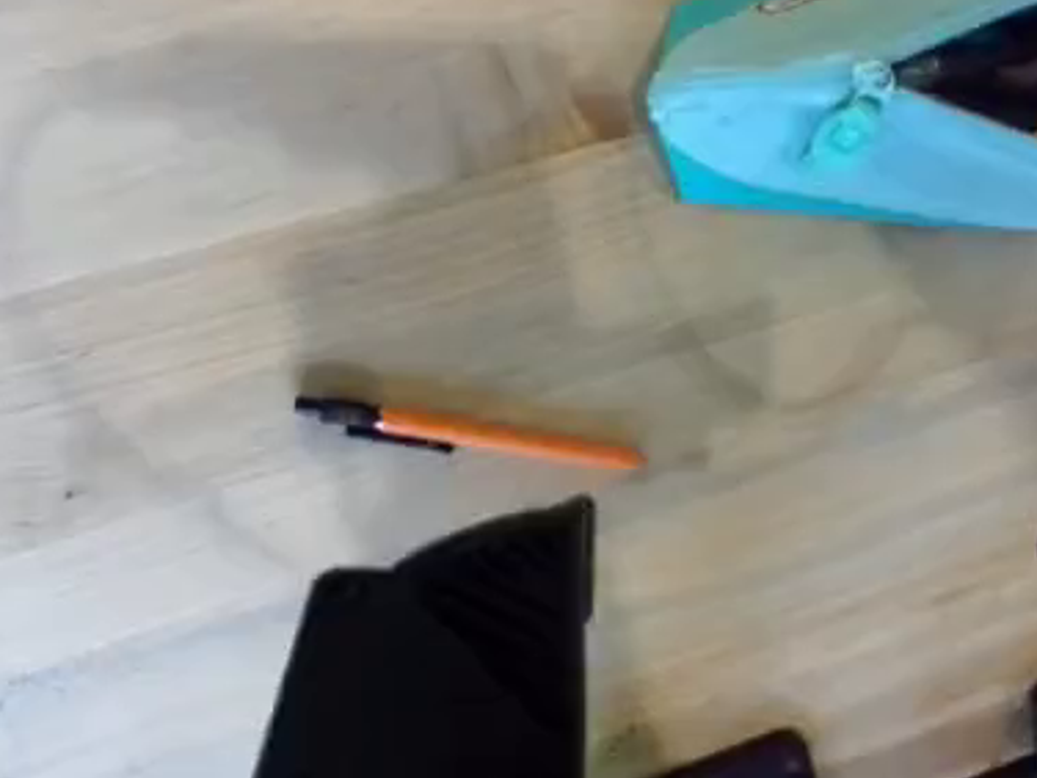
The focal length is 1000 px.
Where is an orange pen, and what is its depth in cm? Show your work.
Location: (472, 434)
Edges: (297, 411), (644, 460)
Size in pixels = √((644 - 297)² + (460 - 411)²) = 350 px
Physical size ≈ 14.4 cm
Distance = focal length · physical size / size in pixels = 1000 · 14.4 / 350 = 41.1 cm
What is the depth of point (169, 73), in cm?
35.7
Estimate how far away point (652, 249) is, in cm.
41.6
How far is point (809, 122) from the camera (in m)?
0.339
